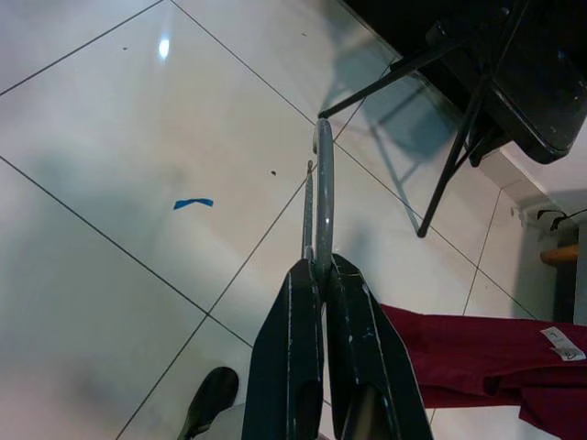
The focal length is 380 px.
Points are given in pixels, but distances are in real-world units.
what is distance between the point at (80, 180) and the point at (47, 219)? I'd say 93 millimetres.
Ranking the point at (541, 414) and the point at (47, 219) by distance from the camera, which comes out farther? My answer is the point at (47, 219).
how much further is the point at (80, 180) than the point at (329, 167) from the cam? Just about 603 millimetres.
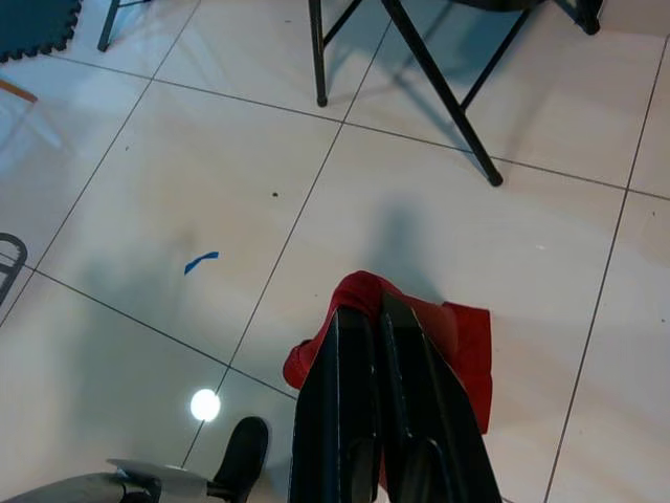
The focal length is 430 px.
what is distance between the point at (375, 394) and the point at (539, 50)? I'd say 991 millimetres.
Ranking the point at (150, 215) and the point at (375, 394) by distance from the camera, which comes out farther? My answer is the point at (150, 215).
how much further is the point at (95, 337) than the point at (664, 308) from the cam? Just about 234 millimetres.
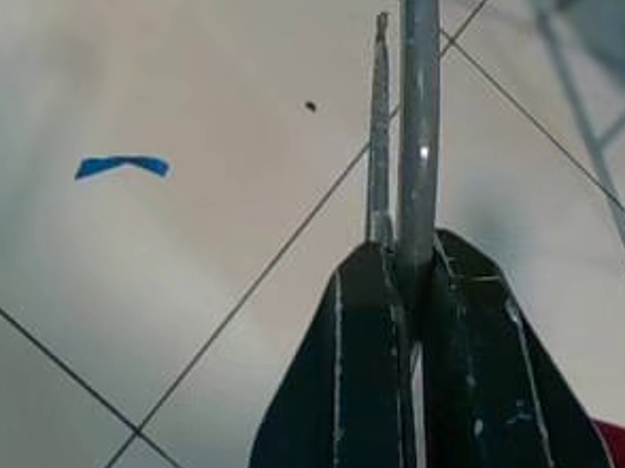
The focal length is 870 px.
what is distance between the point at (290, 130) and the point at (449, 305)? I'd say 807 millimetres.
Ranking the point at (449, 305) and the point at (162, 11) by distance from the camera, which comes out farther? My answer is the point at (162, 11).
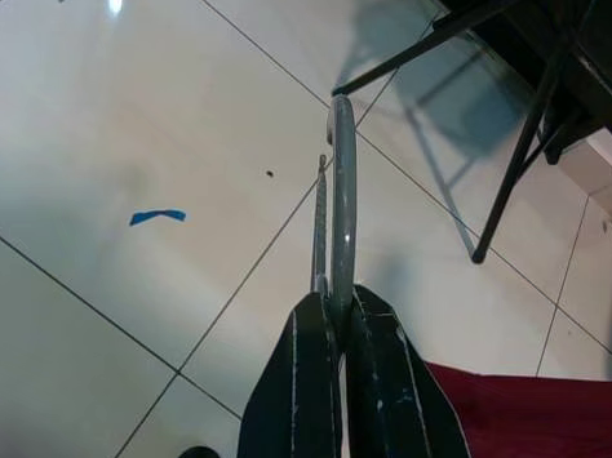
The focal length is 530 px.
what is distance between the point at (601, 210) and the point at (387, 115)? I'd say 595 millimetres.
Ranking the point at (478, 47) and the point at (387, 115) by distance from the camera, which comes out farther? My answer is the point at (478, 47).
